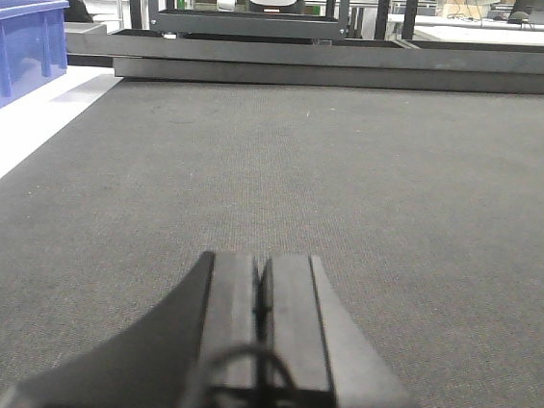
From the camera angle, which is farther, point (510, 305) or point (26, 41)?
point (26, 41)

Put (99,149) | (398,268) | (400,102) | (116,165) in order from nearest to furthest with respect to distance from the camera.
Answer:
(398,268) → (116,165) → (99,149) → (400,102)

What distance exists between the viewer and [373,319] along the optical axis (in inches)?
12.94

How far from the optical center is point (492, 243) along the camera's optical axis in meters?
0.433

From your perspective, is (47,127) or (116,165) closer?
(116,165)

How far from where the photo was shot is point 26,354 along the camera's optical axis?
0.919 feet

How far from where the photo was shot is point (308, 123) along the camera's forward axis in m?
0.740

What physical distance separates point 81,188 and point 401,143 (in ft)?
1.408

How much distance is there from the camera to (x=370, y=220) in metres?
0.461

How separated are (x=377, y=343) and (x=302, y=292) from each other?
9.05 inches

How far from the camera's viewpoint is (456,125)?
77.0 cm

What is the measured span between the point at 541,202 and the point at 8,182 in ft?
1.865

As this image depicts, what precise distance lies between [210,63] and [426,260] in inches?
26.47

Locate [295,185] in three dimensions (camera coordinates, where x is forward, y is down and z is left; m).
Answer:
(0.527, -0.021, -0.025)

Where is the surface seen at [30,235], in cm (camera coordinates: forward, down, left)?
(40.3, 2.7, 20.8)

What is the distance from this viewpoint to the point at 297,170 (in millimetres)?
566

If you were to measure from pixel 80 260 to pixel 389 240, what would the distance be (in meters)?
0.261

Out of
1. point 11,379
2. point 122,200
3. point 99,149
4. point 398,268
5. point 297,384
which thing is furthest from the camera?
point 99,149

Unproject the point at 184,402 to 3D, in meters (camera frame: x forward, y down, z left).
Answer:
(0.061, 0.025, 0.011)

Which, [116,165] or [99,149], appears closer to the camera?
[116,165]

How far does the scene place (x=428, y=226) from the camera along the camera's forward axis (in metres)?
0.457

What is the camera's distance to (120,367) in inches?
2.74

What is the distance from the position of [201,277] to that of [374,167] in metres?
0.510
